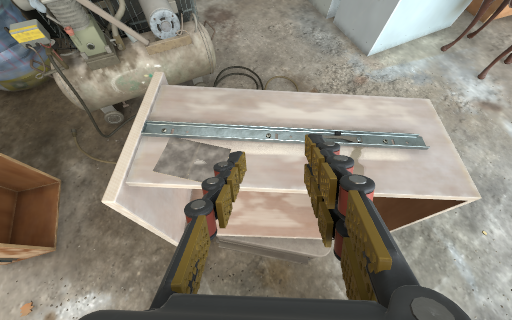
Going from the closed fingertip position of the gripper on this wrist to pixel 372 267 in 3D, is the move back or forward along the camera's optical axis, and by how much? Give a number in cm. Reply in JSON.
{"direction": "back", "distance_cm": 10.4}

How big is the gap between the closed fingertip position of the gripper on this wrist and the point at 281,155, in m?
0.155

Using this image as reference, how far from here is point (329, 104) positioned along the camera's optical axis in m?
0.378

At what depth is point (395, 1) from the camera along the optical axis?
120.0 cm

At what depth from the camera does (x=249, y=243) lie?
58.9 centimetres

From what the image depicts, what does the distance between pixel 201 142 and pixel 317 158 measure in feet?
0.756

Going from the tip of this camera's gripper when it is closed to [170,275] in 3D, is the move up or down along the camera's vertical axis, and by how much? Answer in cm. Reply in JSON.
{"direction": "down", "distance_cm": 3.2}

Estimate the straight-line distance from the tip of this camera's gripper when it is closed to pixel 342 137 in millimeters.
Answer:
211

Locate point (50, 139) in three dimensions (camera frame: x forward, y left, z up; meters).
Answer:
(1.126, 1.073, 0.107)

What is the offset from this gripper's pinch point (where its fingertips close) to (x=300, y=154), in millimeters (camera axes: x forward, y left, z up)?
(155, -52, 16)

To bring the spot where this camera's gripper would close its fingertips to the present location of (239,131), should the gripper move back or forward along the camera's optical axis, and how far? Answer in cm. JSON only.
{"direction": "forward", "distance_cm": 17.0}

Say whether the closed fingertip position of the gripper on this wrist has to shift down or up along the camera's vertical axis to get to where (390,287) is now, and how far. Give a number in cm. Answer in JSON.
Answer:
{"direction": "down", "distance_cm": 2.6}

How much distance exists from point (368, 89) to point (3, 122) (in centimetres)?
209.6

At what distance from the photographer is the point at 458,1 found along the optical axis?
145.3cm

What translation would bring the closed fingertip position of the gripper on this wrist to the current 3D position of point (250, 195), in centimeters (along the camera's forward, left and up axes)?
(45.2, 3.0, -9.4)

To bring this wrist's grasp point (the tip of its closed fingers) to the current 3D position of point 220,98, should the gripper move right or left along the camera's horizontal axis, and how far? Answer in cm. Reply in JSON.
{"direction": "left", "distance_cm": 7.6}

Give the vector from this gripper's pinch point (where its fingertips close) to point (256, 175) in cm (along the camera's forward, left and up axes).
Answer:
(13.4, 1.4, -1.4)

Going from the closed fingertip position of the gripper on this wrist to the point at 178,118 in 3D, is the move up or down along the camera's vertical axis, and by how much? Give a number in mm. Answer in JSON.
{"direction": "up", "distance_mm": 75}

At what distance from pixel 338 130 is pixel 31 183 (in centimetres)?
131.2

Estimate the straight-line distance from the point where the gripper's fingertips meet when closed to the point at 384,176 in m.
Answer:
0.222
